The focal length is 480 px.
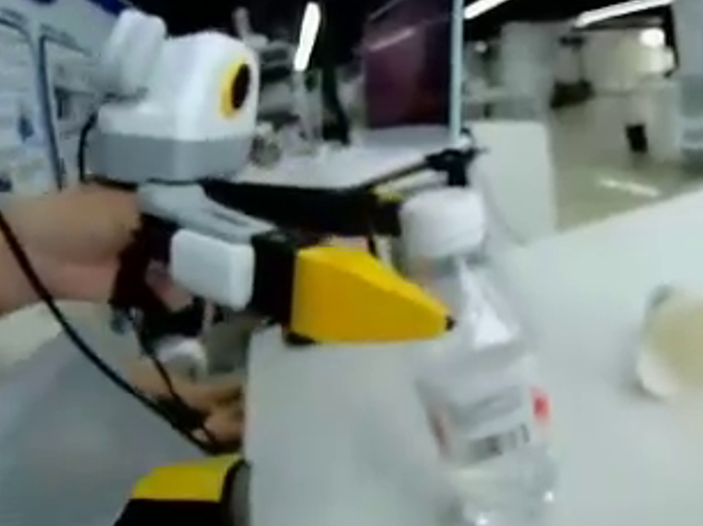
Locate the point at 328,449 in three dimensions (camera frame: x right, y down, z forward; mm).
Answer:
(-24, 135, 343)

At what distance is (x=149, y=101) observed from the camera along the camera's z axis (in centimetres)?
19.0

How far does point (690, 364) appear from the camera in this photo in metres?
0.25

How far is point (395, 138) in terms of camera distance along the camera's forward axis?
75.9cm

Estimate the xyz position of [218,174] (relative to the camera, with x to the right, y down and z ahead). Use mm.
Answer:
(-67, -41, 229)

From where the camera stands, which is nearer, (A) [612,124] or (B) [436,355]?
(B) [436,355]

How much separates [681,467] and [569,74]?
16.984 feet

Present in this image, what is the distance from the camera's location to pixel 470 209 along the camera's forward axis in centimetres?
17.7

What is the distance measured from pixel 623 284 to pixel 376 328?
0.38 metres

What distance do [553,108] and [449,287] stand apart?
16.981 ft

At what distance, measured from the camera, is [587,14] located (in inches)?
169.92

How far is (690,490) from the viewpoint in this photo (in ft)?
0.63

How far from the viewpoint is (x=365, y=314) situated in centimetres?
15.4

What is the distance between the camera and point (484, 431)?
188mm

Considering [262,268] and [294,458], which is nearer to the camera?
[262,268]

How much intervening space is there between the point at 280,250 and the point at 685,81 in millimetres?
3094

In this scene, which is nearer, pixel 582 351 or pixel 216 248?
pixel 216 248
